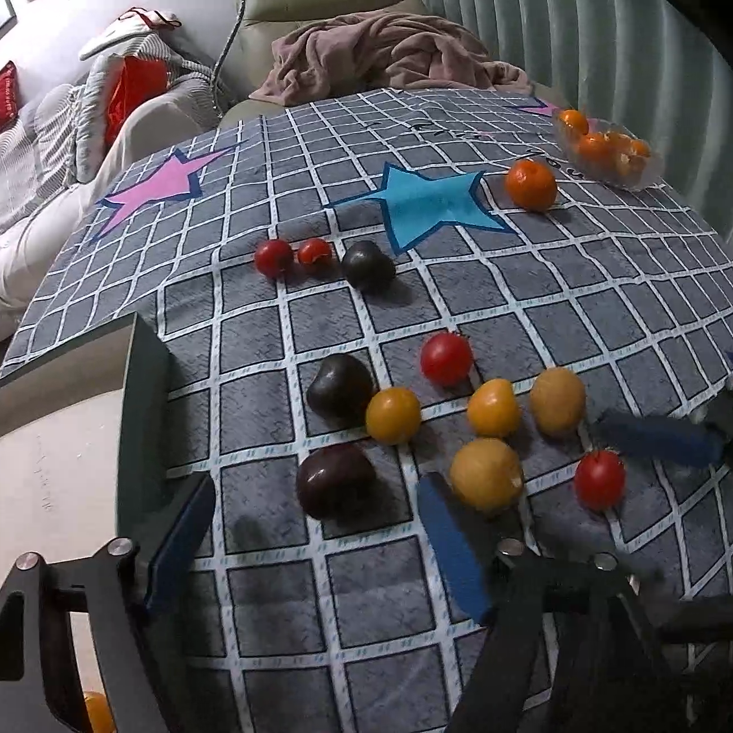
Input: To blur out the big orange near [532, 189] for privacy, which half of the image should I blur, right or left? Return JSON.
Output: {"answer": "right"}
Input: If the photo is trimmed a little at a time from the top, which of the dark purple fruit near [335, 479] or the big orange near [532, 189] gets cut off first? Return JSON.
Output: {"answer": "the big orange"}
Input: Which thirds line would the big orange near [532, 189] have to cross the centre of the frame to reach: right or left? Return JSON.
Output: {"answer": "left"}
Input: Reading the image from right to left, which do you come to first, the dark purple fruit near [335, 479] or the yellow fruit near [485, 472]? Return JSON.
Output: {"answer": "the yellow fruit"}
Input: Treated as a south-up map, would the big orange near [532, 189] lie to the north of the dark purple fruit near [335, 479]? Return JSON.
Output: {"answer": "no"}
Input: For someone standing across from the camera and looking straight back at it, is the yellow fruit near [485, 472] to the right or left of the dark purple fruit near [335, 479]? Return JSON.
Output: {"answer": "left"}
